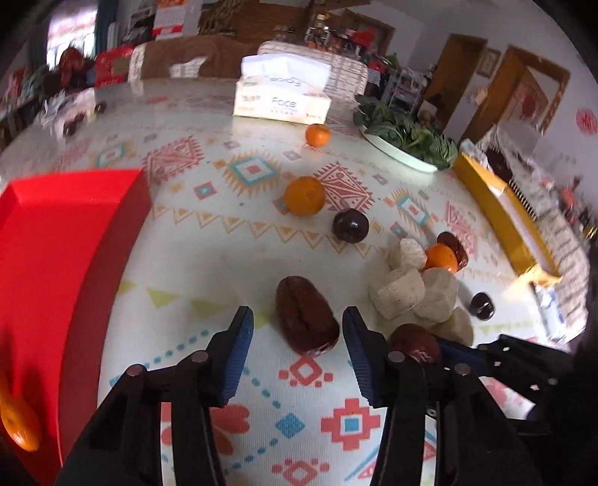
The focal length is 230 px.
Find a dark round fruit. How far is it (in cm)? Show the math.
Location: (350, 225)
Edges: (333, 219), (368, 231)
Size in pixels = √((368 - 333)² + (231 - 219)²) = 37 px
True size ≈ 2.9 cm
Depth = focal length × true size / size in pixels = 230 × 2.9 / 37 = 18.0 cm
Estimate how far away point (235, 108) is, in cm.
27.1
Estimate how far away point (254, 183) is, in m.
0.201
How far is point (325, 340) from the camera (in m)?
0.108
